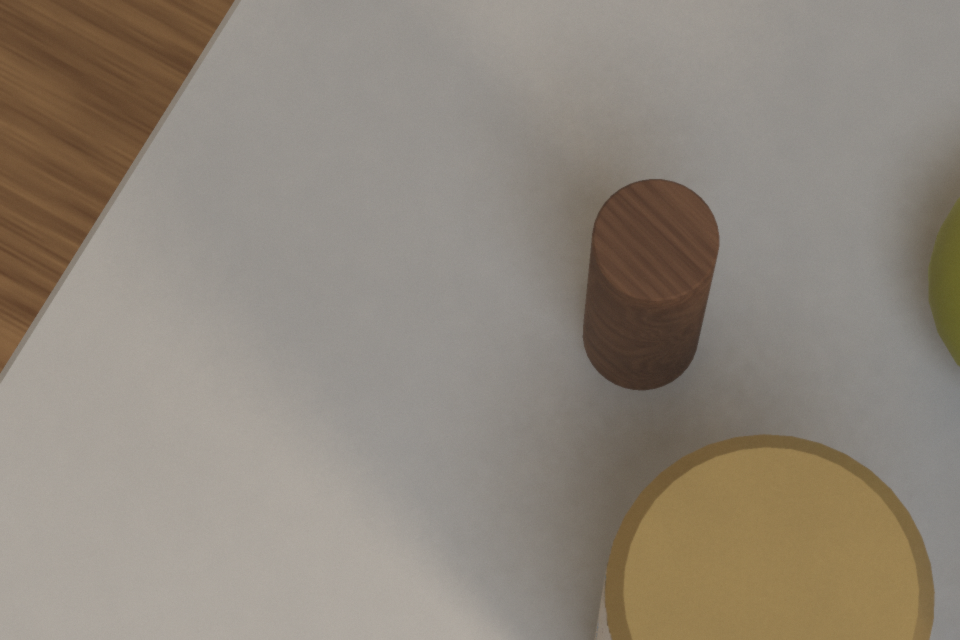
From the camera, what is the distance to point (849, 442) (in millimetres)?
910

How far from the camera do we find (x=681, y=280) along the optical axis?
0.831 meters

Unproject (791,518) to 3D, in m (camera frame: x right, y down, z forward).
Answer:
(0.070, 0.045, 0.793)

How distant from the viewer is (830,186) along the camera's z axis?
36.55 inches

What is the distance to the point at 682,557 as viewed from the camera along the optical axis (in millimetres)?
790

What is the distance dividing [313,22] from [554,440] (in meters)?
0.131

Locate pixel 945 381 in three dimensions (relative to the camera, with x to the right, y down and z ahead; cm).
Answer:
(12.0, 1.6, 91.4)

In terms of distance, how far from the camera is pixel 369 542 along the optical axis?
0.904 m

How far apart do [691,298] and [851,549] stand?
81 mm

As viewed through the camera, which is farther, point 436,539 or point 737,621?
point 436,539

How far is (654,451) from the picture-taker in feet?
2.985

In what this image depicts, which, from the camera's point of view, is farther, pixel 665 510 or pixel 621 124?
pixel 621 124

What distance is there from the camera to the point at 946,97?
36.81 inches

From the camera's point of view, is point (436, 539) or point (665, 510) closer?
point (665, 510)

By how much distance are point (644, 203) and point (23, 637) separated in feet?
0.651

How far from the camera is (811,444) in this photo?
0.800 meters

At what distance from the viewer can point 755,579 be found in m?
0.789

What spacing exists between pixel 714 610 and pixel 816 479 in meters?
0.038

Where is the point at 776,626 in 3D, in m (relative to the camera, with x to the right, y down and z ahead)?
(0.066, 0.068, 0.786)

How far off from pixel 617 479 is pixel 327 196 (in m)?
0.107

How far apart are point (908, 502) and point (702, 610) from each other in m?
0.134
